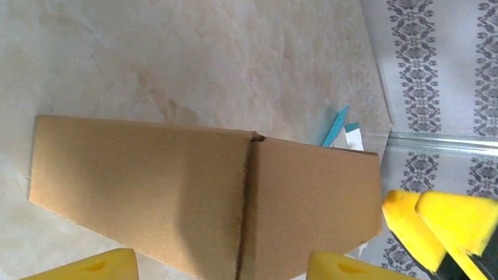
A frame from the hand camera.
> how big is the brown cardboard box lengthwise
At its longest, the brown cardboard box measures roughly 21.1 cm.
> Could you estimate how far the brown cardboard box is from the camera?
Relative to the camera, the brown cardboard box sits at a depth of 11.0 cm.
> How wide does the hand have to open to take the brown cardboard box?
The brown cardboard box measures 5.1 cm across.
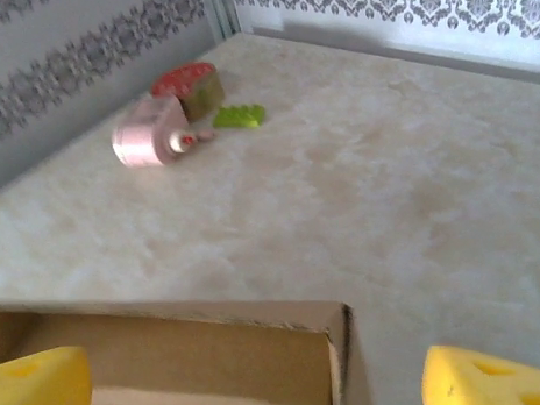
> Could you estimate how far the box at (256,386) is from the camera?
Relative to the camera, the box at (256,386) sits at a depth of 16.5 cm.
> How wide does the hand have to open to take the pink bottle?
The pink bottle measures 9.4 cm across.
